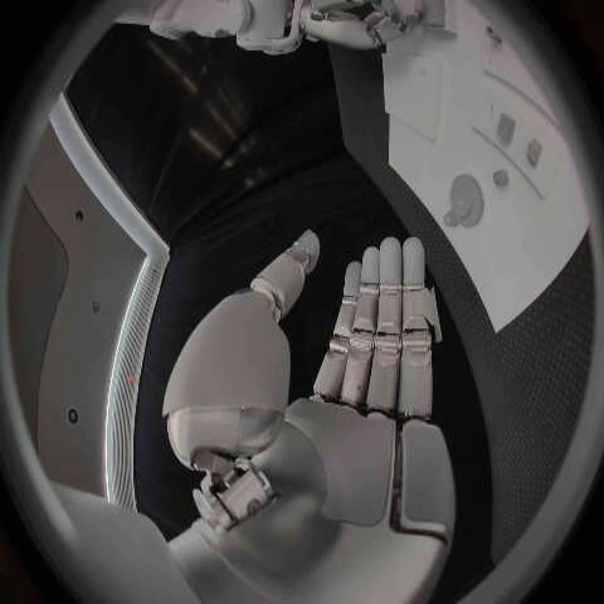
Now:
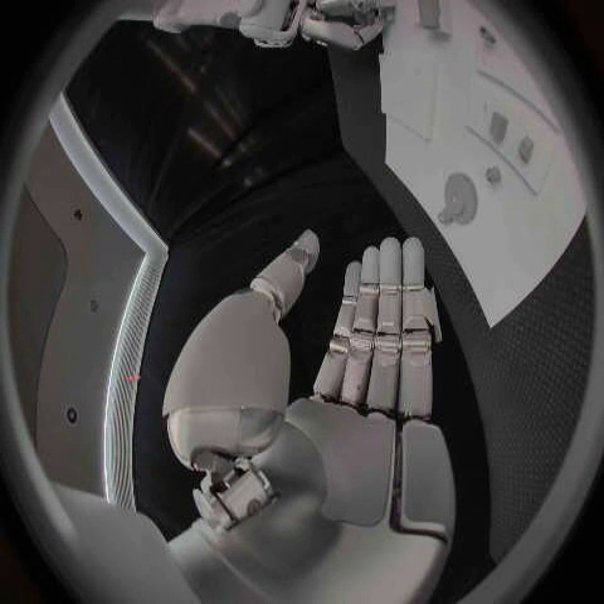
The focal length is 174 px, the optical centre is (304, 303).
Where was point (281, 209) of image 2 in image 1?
[282, 209]
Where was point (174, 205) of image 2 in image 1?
[175, 206]
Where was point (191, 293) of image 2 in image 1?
[192, 294]
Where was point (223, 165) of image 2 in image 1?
[224, 165]
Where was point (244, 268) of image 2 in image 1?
[245, 268]
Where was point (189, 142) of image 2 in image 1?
[190, 143]
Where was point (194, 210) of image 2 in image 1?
[195, 211]
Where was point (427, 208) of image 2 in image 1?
[431, 209]
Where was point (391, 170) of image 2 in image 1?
[394, 170]
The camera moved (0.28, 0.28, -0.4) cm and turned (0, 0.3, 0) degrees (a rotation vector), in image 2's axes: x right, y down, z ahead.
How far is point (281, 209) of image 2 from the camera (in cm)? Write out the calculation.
Match in image 1: (282, 209)
Lens distortion: too large to triangulate
Depth by eye ≈ 118.7 cm
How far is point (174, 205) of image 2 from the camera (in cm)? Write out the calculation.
Match in image 1: (175, 206)
Lens distortion: too large to triangulate
Depth by eye ≈ 135.0 cm
